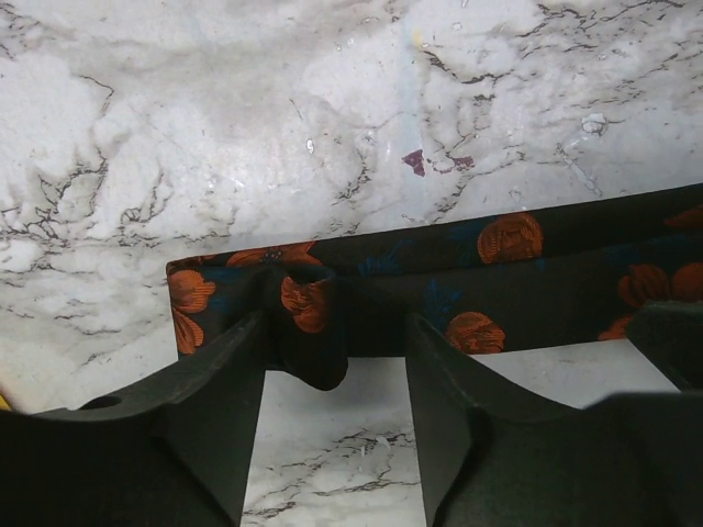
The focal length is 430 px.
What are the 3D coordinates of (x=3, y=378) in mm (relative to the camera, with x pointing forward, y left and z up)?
(190, 157, -49)

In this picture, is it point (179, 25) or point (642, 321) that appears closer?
point (642, 321)

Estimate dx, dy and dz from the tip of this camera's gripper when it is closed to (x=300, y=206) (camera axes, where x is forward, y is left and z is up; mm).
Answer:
(13, 14, 42)

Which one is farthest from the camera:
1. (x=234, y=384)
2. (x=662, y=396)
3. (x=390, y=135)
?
(x=390, y=135)

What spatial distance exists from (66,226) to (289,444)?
0.128m

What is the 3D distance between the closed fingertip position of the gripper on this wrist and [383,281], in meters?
0.022

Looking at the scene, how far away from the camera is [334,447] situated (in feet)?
0.588

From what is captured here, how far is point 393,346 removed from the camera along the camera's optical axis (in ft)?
0.515

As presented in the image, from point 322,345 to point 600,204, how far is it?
0.351 feet

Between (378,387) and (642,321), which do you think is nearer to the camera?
(642,321)

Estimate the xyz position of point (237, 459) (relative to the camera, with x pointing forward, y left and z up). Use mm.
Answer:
(110, 30, -49)

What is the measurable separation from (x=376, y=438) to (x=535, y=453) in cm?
13.8

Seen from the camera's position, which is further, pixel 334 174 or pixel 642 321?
pixel 334 174

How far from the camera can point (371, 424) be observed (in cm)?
17.6

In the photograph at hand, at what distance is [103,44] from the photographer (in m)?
0.159

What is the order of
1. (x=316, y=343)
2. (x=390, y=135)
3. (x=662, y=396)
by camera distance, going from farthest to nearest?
1. (x=390, y=135)
2. (x=316, y=343)
3. (x=662, y=396)

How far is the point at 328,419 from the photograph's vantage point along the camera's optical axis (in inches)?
6.98

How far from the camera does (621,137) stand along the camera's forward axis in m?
0.147

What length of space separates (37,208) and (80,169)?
0.085ft

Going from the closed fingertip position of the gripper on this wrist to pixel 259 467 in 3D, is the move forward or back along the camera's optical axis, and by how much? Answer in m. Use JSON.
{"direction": "forward", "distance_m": 0.036}

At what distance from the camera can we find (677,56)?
141 millimetres

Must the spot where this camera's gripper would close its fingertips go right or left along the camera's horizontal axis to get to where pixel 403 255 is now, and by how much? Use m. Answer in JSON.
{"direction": "right", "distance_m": 0.024}

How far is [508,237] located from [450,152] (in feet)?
0.120

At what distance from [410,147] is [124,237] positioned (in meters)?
0.118

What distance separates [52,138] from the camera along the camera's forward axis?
0.551ft

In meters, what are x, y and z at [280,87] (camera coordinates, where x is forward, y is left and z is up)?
(0.155, 0.027, 0.066)

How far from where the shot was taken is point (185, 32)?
6.12 inches
